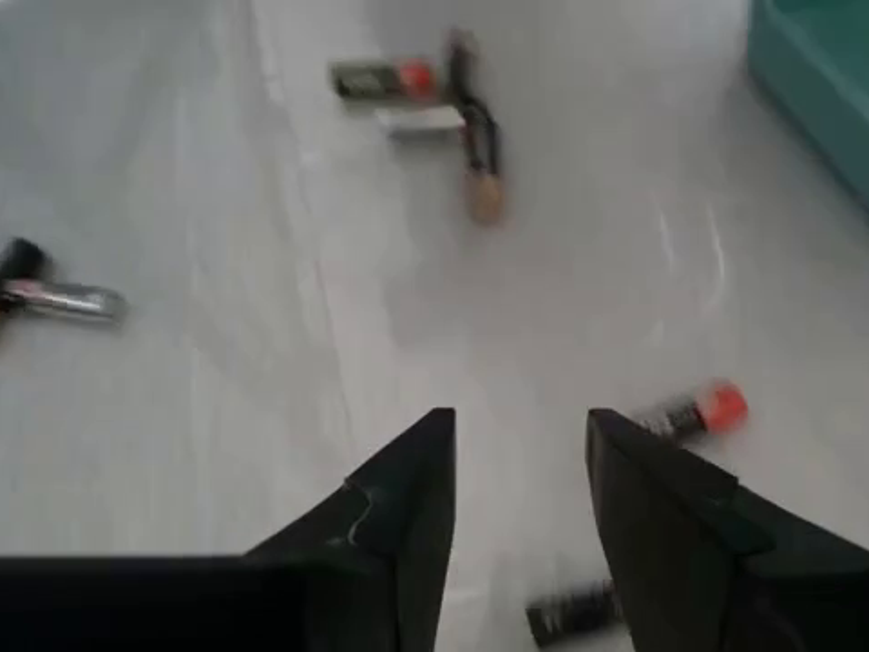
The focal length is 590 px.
Left/right offset of the red-ended battery at [687, 415] with respect to the end effector? (in meters) Leave out the unit. Count right as positive.
+0.059
